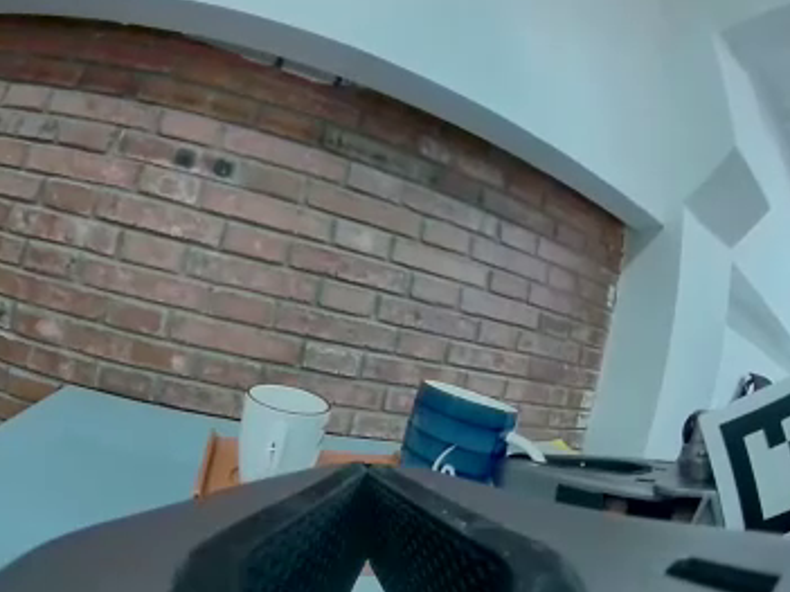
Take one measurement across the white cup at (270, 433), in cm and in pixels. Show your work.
Real size ≈ 7.1 cm
Opposite edges: (239, 433), (325, 433)
Size in pixels = 325 - 239 = 86 px
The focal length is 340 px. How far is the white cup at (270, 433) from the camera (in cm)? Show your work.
Distance from the camera = focal length * real size / size in pixels = 340 * 7.1 / 86 = 28.1 cm
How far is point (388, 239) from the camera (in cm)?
64.6
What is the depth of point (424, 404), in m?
0.216
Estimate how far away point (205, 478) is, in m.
0.263
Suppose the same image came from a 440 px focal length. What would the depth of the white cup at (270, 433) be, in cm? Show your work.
Distance from the camera = focal length * real size / size in pixels = 440 * 7.1 / 86 = 36.3 cm
